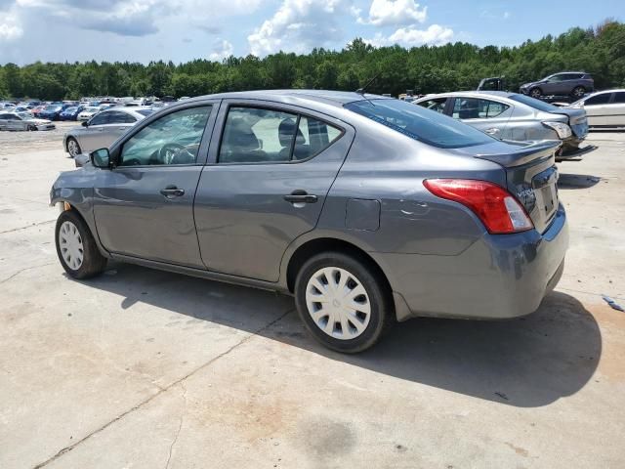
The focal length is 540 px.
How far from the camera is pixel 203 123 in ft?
13.5

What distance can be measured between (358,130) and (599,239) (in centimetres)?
394

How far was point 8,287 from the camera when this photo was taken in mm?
4996

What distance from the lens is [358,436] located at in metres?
2.72

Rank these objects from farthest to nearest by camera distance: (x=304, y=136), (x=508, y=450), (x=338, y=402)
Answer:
(x=304, y=136)
(x=338, y=402)
(x=508, y=450)

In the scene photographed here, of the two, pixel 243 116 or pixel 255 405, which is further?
pixel 243 116

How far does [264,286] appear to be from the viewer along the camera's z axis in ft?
12.7

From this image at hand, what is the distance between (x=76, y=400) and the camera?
312 cm

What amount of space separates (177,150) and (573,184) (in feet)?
25.5

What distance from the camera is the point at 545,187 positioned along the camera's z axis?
3410mm

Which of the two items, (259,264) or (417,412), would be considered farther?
(259,264)

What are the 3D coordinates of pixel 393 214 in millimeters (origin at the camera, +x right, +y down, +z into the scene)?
(462, -115, 3109)

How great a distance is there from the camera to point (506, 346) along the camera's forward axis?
3.62 metres

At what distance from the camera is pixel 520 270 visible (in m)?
2.95

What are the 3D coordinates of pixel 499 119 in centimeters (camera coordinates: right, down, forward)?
(324, -199, 940)

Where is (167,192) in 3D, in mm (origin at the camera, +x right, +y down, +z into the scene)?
(-1103, -316, 4121)

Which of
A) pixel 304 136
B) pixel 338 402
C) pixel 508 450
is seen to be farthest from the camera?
pixel 304 136

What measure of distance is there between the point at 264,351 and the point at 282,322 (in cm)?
47

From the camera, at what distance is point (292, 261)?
3676 mm

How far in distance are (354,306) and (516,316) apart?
950 mm

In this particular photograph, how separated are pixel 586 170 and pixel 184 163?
9.63 meters

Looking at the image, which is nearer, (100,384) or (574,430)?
(574,430)

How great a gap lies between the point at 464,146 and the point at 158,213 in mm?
2326
